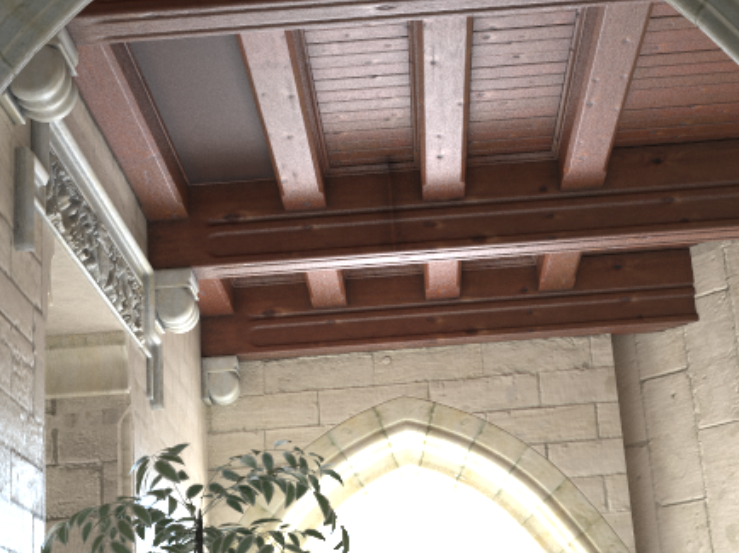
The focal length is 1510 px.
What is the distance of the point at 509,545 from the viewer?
9.40 m

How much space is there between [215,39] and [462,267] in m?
2.93

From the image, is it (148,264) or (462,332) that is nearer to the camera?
(148,264)

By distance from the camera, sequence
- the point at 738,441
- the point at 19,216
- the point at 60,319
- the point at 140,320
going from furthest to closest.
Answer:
the point at 738,441 > the point at 140,320 > the point at 60,319 > the point at 19,216

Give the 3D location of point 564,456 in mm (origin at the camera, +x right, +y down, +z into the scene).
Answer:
(994, 919, 7666)

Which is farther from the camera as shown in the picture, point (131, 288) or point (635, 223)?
point (635, 223)

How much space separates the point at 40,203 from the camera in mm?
4450

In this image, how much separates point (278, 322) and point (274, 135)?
2.32 m

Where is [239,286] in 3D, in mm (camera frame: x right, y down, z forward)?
(-677, 53, 7866)

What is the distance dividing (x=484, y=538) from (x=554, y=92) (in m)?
4.28

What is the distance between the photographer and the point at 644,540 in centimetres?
774

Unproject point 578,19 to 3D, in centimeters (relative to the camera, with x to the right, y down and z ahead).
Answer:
(73, -89, 524)

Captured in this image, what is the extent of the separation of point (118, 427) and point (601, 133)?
216 cm

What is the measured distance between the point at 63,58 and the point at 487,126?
91.3 inches

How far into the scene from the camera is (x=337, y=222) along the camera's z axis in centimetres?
638

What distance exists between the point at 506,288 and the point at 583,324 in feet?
1.43

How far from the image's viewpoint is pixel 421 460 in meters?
7.86

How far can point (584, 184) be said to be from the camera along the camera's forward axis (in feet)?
20.7

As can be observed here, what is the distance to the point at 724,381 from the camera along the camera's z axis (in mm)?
7536

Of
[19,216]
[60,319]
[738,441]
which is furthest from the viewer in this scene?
[738,441]

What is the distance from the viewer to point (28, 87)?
13.5 ft

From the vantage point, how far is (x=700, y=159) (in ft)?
21.0
